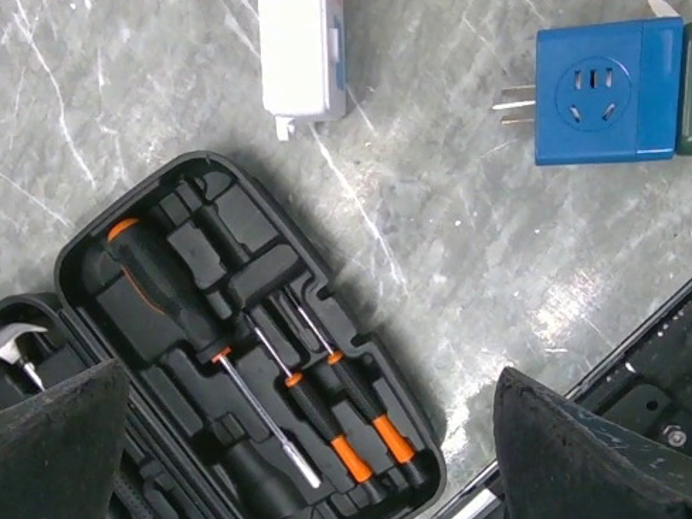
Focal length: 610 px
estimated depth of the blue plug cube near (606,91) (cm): 27
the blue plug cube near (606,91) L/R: right
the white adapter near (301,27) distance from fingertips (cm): 18
